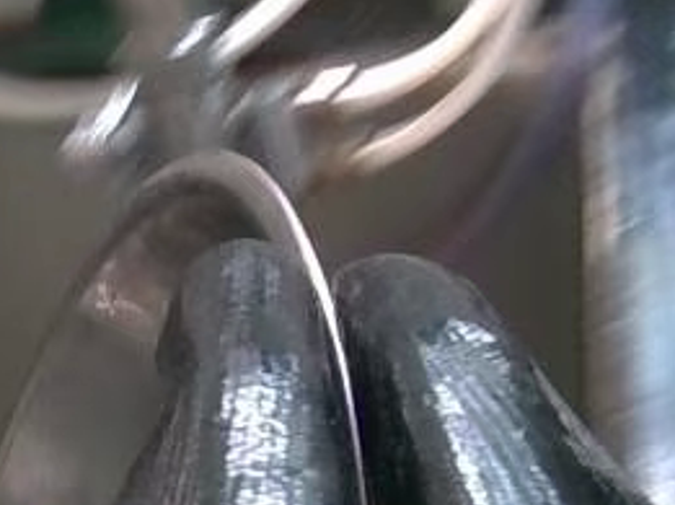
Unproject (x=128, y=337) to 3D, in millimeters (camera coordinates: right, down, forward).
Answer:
(-41, 17, 198)

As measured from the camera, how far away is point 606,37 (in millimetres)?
319

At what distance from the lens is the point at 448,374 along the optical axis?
7.1cm

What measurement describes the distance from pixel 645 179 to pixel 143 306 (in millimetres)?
138

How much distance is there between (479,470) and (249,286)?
27 mm

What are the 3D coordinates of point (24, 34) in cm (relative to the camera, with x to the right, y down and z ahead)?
(-12.4, -8.7, 40.2)

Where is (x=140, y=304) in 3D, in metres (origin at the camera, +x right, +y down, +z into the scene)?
(-0.038, 0.010, 0.194)

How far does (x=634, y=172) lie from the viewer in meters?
0.274

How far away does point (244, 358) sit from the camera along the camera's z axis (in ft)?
0.238

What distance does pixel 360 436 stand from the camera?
0.243 feet

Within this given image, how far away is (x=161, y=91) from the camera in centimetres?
23.6

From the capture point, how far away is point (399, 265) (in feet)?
0.288

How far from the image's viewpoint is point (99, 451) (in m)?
0.204

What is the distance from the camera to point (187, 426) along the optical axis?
0.067 m

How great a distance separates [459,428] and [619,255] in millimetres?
189
